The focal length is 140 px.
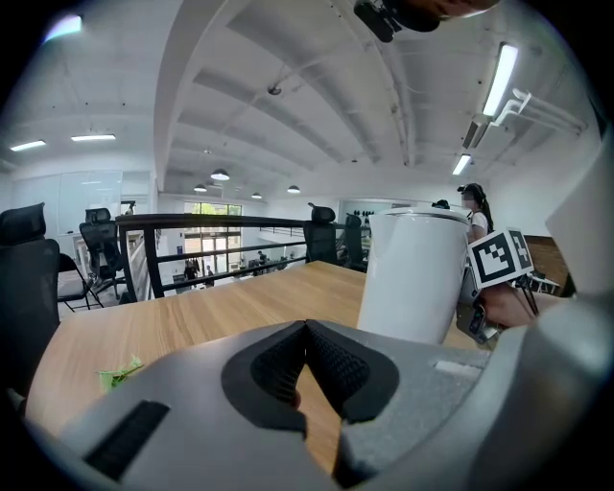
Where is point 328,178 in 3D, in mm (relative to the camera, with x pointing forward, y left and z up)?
(5736, -972, 2822)

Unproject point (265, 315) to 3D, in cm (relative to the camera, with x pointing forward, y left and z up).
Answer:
(36.5, 10.9, -18.9)

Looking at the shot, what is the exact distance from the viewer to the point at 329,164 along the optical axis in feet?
18.356

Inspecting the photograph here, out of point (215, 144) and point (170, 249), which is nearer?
point (215, 144)

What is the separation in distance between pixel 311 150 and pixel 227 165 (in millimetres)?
3524

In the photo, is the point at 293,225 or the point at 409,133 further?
the point at 409,133

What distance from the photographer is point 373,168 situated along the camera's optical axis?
15.824ft

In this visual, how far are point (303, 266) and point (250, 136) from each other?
488.2 cm

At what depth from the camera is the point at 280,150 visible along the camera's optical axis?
15.354 feet

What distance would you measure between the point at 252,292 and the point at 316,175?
6.402 meters

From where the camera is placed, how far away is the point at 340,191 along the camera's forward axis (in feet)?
18.447

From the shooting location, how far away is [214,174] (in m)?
3.294

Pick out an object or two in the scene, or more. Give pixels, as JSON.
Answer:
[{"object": "kettle", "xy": [412, 277]}]

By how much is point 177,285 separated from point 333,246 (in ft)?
4.290

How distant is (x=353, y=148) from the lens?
169.31 inches

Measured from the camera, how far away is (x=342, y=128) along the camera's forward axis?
3324mm

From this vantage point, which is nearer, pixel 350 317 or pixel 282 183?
pixel 350 317

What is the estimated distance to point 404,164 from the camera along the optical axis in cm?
402.7
